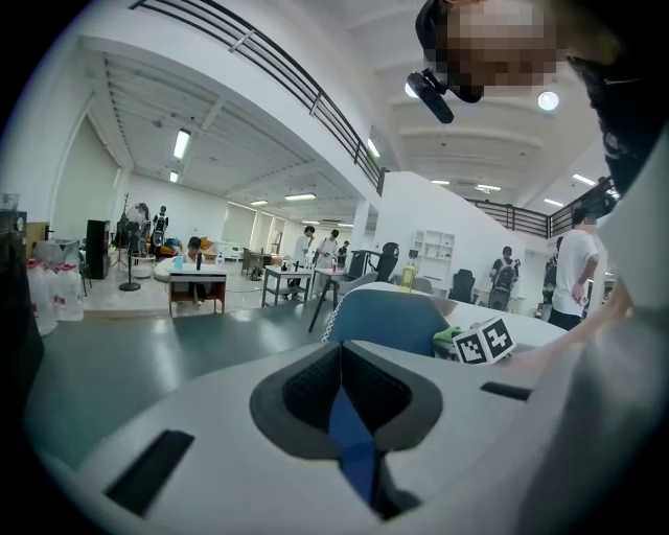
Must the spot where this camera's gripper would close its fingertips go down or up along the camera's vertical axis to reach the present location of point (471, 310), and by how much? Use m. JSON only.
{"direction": "down", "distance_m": 0.184}

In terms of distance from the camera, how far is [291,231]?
638.4 cm

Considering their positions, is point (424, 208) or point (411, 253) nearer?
point (411, 253)

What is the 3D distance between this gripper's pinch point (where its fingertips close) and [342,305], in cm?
19.3

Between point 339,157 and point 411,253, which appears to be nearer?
point 411,253

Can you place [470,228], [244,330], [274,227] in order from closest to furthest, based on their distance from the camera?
[244,330], [470,228], [274,227]

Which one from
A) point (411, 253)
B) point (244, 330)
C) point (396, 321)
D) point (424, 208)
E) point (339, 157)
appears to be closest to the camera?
point (396, 321)

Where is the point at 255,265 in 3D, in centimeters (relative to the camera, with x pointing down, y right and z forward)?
(7.6, -250.1, 451.6)

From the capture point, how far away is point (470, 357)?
0.198 m

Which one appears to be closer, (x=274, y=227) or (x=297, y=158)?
(x=297, y=158)

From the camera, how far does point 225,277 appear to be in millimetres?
1463

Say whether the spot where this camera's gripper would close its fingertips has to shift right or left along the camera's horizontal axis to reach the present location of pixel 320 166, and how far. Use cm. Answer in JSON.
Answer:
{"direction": "left", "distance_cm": 32.0}

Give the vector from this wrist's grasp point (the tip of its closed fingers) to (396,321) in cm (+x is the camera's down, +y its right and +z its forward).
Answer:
(6.8, 11.7, 19.6)

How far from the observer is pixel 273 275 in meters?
2.200

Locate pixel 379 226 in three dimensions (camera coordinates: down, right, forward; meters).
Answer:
(-1.056, 1.214, 4.294)

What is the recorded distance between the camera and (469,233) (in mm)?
3095

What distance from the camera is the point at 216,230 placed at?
4926 millimetres

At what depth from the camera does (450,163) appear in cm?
534.0

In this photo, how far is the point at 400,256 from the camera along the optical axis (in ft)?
12.685

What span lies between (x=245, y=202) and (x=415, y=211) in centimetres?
576.9

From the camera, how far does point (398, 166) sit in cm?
557.8

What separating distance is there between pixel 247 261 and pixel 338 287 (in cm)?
406.4

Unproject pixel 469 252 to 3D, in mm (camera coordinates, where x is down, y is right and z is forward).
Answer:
(-264, 3150, 3077)

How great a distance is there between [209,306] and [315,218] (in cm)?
504.7

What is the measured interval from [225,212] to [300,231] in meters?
3.098

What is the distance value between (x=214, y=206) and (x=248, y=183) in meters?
1.867

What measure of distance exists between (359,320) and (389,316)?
71 millimetres
